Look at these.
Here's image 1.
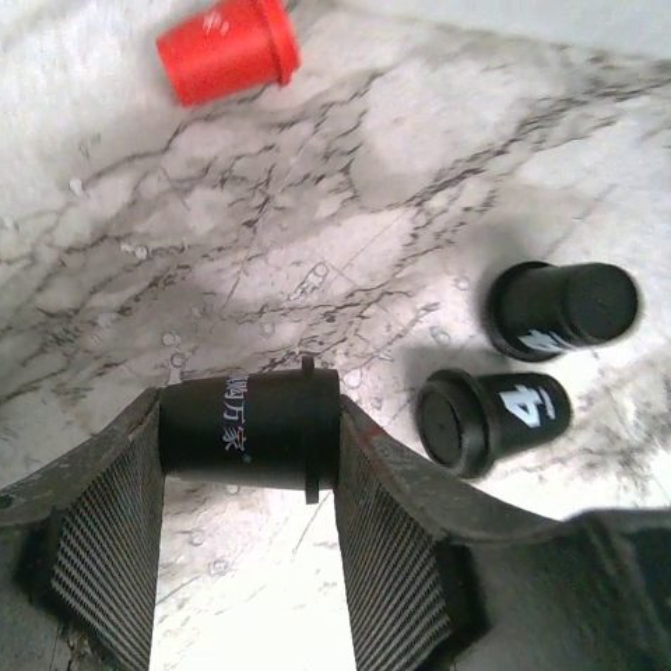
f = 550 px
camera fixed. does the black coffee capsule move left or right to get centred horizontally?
left
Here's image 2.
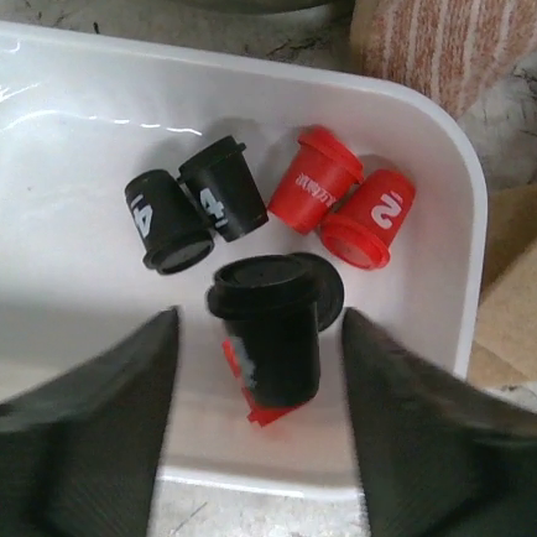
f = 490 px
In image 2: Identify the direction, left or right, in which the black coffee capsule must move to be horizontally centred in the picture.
right
